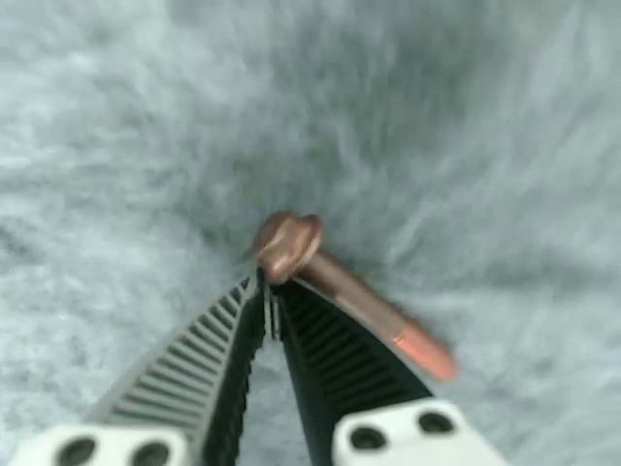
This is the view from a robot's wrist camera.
the camera and the point at x=121, y=61 more than 20 centimetres apart?
a: Yes b: No
Answer:
b
the camera and the point at x=180, y=111 more than 20 centimetres apart?
a: No b: Yes
Answer:
a
the camera and the point at x=174, y=180 more than 5 centimetres apart?
a: Yes b: No
Answer:
a
